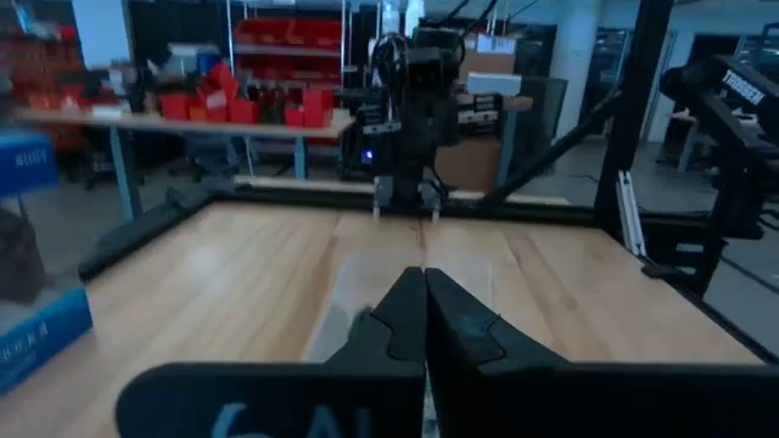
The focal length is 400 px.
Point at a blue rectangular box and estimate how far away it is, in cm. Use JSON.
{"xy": [46, 332], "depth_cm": 31.8}
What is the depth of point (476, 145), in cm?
255.8
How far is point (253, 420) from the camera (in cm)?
3.5
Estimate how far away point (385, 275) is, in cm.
50.5
